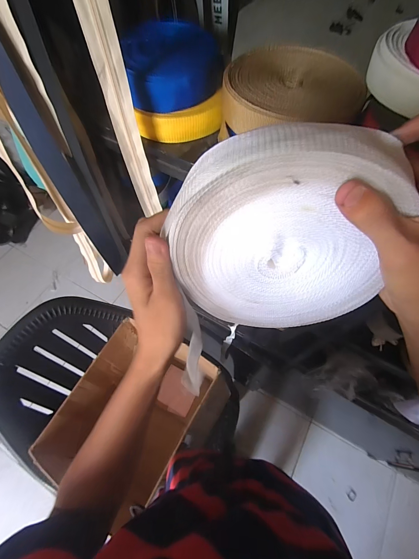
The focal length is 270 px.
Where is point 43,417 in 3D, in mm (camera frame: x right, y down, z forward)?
(-510, 425, 840)

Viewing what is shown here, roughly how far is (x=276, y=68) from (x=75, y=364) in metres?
0.943

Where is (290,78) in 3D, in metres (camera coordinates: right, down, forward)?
(0.098, -0.243, 0.331)

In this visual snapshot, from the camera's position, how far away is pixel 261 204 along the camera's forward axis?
17.3cm

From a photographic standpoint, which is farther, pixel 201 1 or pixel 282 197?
pixel 201 1

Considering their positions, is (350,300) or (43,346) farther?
(43,346)

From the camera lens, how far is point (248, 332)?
0.792 metres

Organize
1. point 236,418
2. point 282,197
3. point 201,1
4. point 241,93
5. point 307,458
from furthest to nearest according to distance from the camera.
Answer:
point 307,458
point 236,418
point 201,1
point 241,93
point 282,197

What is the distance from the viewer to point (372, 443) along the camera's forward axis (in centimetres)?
122.1

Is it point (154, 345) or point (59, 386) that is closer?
point (154, 345)

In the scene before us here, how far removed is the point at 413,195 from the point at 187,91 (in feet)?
0.990

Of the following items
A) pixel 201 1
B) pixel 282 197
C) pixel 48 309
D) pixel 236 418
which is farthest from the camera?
pixel 236 418

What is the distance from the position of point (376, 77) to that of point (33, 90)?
1.245 ft

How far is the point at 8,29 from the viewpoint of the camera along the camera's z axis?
285mm

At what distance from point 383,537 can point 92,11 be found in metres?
1.742

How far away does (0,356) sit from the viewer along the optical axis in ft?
2.486

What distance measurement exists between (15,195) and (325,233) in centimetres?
210.4

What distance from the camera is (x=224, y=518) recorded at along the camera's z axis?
11.78 inches

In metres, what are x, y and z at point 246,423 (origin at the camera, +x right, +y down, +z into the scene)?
(0.178, 0.689, 1.308)

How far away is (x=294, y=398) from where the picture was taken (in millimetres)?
1328

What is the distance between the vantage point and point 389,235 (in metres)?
0.158

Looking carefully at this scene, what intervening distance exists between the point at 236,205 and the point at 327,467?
151.2cm

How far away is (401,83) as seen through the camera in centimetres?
23.3
